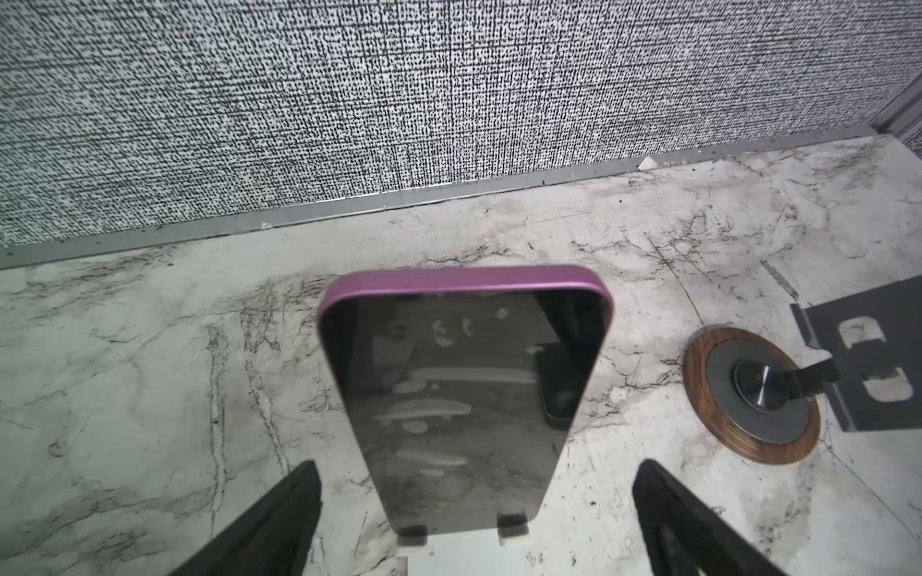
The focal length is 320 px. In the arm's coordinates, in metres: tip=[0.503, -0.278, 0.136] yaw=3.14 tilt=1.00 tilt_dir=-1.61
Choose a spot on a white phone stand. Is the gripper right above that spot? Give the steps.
White phone stand: at (466, 553)
Going straight down, the gripper lands at: (467, 485)
Error right in the picture ≈ 0.003 m
Error up in the picture ≈ -0.029 m
Picture right, in the arm's axes = (cos(yaw), sin(yaw)) = (cos(3.14), sin(3.14)) = (-1.000, 0.002)
Picture up, in the arm's axes = (-sin(yaw), cos(yaw)) = (-0.002, -1.000)
Move = error right × picture right + error up × picture up = 0.003 × (-1.000, 0.002) + (-0.029) × (-0.002, -1.000) = (-0.003, 0.029) m
New position = tip + move = (0.503, -0.278) + (-0.003, 0.029) = (0.500, -0.249) m
Distance to move = √((-0.003)² + 0.029²) = 0.029 m
Lined up (within 0.02 m)? 0.029 ≥ 0.02, so no
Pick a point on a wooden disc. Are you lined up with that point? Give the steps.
Wooden disc: at (753, 394)
Going straight down, the gripper lands at: (467, 485)
Error right in the picture ≈ 0.208 m
Error up in the picture ≈ 0.054 m
Picture right, in the arm's axes = (cos(yaw), sin(yaw)) = (cos(3.14), sin(3.14)) = (-1.000, 0.002)
Picture up, in the arm's axes = (-sin(yaw), cos(yaw)) = (-0.002, -1.000)
Move = error right × picture right + error up × picture up = 0.208 × (-1.000, 0.002) + 0.054 × (-0.002, -1.000) = (-0.208, -0.054) m
New position = tip + move = (0.503, -0.278) + (-0.208, -0.054) = (0.295, -0.332) m
Distance to move = √((-0.208)² + (-0.054)²) = 0.215 m
Lined up (within 0.02 m)? 0.215 ≥ 0.02, so no
